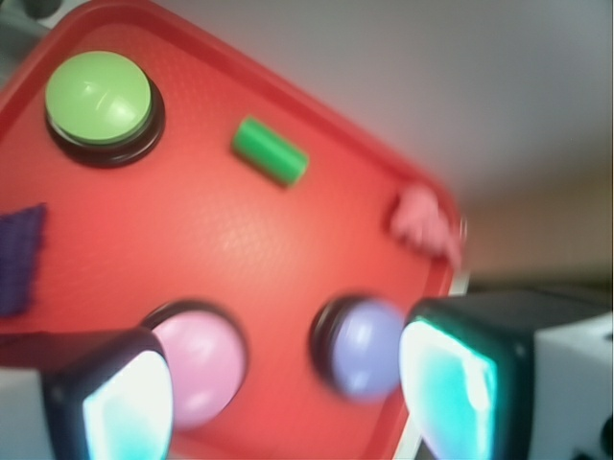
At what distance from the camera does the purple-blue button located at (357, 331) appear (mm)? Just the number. 250
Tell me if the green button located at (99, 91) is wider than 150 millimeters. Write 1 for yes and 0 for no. 0
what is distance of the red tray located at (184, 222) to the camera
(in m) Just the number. 0.247
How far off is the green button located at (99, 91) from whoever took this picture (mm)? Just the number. 213
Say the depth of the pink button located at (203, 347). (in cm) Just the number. 21.0
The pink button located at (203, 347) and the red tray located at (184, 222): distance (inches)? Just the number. 3.8
